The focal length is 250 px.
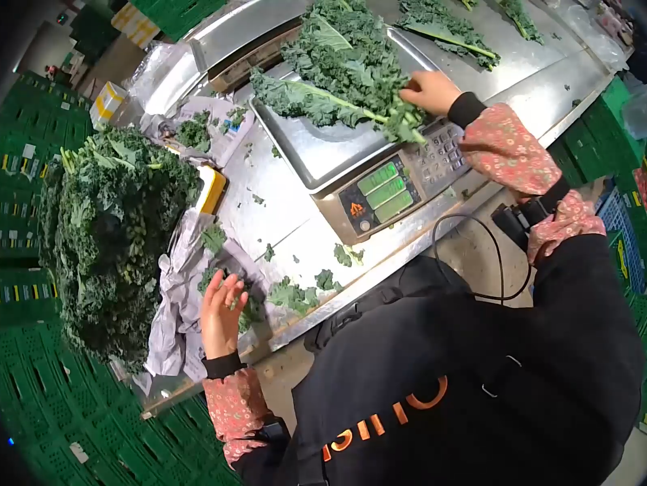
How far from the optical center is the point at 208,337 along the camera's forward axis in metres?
0.344

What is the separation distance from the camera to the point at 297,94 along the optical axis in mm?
374

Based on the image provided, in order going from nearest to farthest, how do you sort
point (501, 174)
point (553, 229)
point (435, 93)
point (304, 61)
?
point (553, 229) < point (501, 174) < point (435, 93) < point (304, 61)

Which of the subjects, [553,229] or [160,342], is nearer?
[553,229]

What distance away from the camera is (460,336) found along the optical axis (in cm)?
19.1

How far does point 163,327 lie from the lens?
1.608ft

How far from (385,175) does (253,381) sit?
0.406 metres

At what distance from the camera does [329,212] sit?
1.399ft

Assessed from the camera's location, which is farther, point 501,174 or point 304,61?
point 304,61

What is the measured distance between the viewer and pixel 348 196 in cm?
41.6

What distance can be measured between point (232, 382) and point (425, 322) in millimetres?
282

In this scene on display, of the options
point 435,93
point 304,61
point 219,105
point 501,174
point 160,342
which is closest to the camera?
point 501,174

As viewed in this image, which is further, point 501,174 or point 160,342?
point 160,342

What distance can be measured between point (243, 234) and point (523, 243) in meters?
0.515

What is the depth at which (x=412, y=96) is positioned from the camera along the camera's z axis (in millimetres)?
302

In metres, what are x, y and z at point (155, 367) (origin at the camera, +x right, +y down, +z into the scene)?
(-0.460, 0.327, 0.493)

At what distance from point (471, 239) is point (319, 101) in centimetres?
117.0

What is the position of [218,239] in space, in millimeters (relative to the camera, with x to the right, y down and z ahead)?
(-235, -9, 521)

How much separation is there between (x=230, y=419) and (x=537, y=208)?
0.502 m

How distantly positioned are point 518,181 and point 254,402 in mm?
479

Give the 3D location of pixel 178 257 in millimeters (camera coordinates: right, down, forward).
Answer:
(-326, 30, 491)

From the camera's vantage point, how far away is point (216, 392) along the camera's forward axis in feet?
0.967

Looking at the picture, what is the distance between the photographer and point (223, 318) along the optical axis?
391 millimetres
